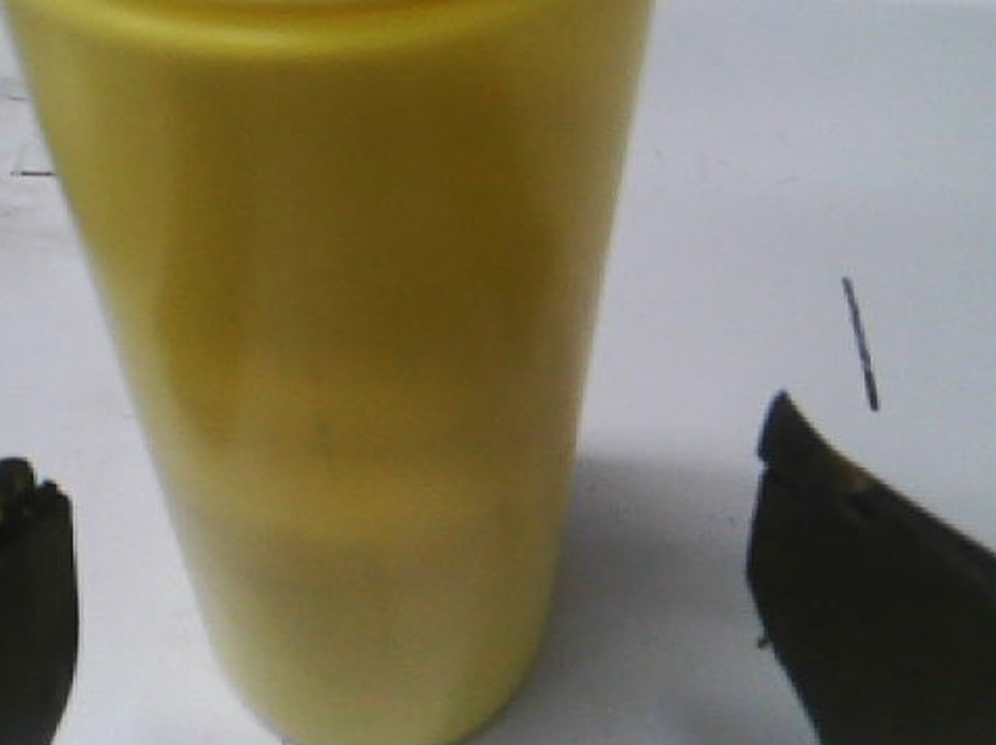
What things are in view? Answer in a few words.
Yellow tapered container, gripper fingers, marked white surface
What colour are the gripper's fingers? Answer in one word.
Black
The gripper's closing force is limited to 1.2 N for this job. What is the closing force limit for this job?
The closing force limit is 1.2 N.
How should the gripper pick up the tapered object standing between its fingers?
Close the fingers gently and evenly around its sides and keep it upright while lifting.
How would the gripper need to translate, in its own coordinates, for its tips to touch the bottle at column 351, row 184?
0.006m left; 0.045m up; 0.015m back
